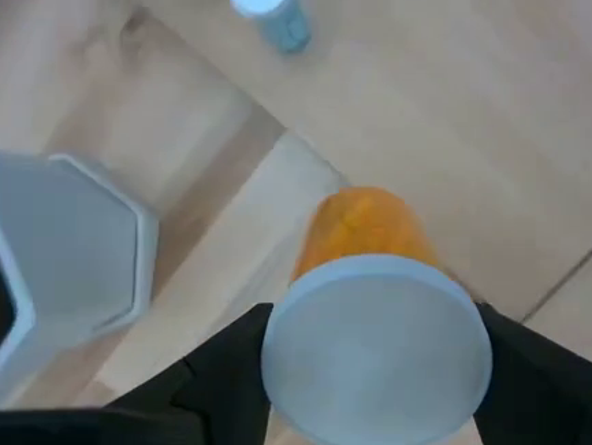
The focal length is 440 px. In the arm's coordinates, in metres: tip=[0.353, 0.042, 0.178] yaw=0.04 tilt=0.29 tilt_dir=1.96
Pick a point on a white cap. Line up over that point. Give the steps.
White cap: pixel (379, 358)
Spot straight below the gripper: (362, 324)
Error right in the picture ≈ 0.003 m
Error up in the picture ≈ 0.000 m
Picture right, in the arm's axes = (cos(yaw), sin(yaw)) = (cos(0.04), sin(0.04)) = (0.999, 0.040)
Picture up, in the arm's axes = (-sin(yaw), cos(yaw)) = (-0.040, 0.999)
Move = error right × picture right + error up × picture up = 0.003 × (0.999, 0.040) + 0.000 × (-0.040, 0.999) = (0.003, 0.000) m
Goal = tip + move = (0.353, 0.042) + (0.003, 0.000) = (0.356, 0.042) m
Distance to move = √(0.003² + 0.000²) = 0.003 m
Lined up before the move (within 0.02 m)? 0.003 < 0.02, so yes
